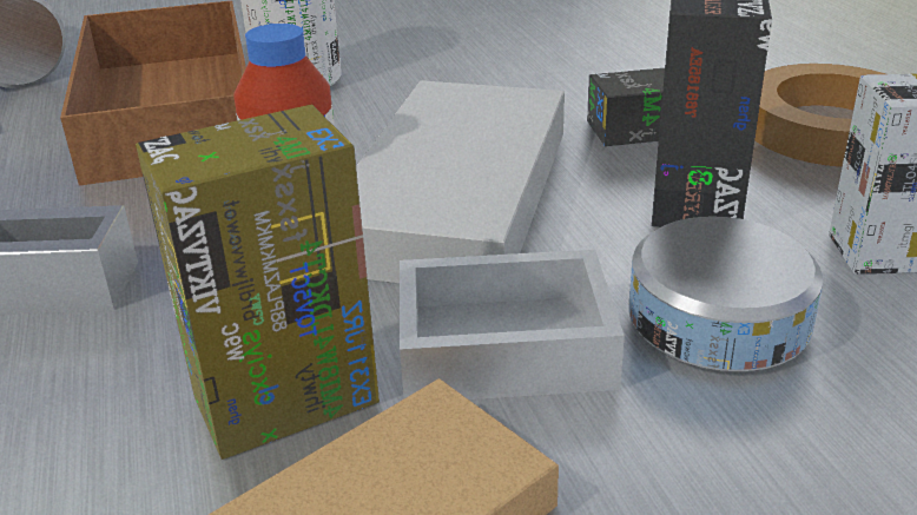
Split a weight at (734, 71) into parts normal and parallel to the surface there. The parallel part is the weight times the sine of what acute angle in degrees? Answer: 90 deg
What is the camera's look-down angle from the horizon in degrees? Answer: 33 deg
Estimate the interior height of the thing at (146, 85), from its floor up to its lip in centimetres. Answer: 4.3 centimetres
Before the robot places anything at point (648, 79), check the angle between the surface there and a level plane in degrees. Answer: 0 deg
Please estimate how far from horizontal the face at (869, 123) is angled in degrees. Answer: 90 deg
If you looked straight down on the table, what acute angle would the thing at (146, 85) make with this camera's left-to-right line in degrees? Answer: 75 deg
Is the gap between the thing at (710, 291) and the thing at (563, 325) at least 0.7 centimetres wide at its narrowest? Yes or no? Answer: yes
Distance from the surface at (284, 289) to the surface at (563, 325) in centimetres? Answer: 14.1 centimetres
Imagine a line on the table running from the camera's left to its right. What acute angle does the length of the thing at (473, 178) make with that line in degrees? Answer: 76 deg
